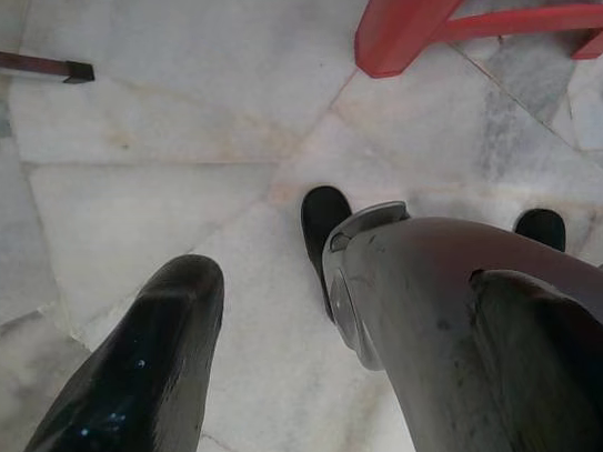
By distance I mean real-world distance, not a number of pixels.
I'd like to know the distance between pixel (x=572, y=64) and pixel (x=523, y=360). Answer in a sentence.
The vector from pixel (x=572, y=64) to pixel (x=523, y=360) has a length of 67.5 centimetres.
Determine the distance from pixel (x=48, y=12) to pixel (x=514, y=218). Answer in a sentence.
The distance separating pixel (x=48, y=12) and pixel (x=514, y=218) is roughly 69.2 centimetres.
Find the distance between pixel (x=48, y=12) and the camera. Answer in a sentence.
In camera coordinates, pixel (x=48, y=12) has a depth of 60.8 centimetres.
